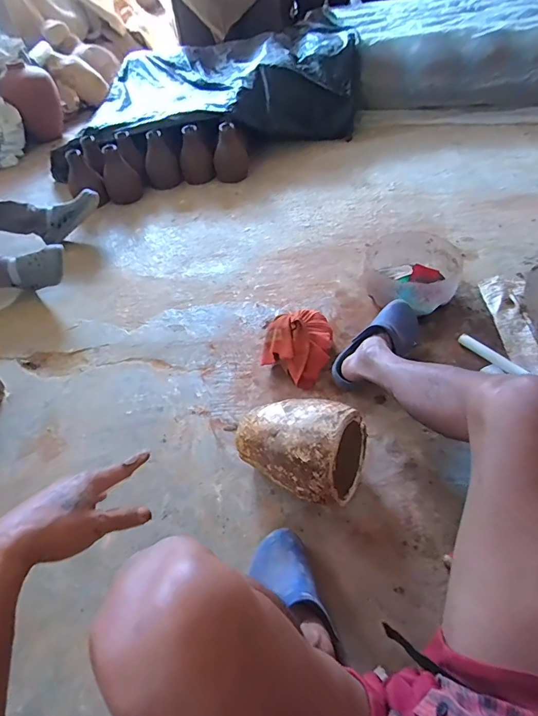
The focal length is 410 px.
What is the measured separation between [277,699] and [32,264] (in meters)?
1.300

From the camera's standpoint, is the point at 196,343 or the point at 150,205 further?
the point at 150,205

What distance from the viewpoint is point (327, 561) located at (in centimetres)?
71.1

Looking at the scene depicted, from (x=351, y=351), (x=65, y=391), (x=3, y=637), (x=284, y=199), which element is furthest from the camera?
(x=284, y=199)

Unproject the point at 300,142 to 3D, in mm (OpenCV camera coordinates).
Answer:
(149, -1036, 1967)

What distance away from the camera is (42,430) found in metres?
0.951

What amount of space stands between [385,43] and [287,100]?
23.26 inches

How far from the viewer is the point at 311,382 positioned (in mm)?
948

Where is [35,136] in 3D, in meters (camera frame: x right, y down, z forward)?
(-1.281, -1.216, 2.249)

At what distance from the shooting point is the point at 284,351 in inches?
36.79

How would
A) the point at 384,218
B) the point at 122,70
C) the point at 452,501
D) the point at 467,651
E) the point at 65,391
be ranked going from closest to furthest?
the point at 467,651, the point at 452,501, the point at 65,391, the point at 384,218, the point at 122,70

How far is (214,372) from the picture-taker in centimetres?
103.2

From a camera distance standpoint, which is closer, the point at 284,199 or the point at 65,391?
the point at 65,391

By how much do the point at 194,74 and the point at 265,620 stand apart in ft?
7.744

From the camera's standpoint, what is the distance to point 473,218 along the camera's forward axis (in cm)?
135.3

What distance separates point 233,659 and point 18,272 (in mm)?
1314

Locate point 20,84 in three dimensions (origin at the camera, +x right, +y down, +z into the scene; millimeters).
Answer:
(-1287, -1417, 2124)

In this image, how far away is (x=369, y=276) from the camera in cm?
105.8

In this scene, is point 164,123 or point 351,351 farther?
point 164,123

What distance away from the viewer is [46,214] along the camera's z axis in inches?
56.66

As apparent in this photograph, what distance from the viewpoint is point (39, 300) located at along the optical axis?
4.336 ft

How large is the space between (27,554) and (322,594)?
1.682 feet

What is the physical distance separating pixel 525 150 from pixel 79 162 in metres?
1.805
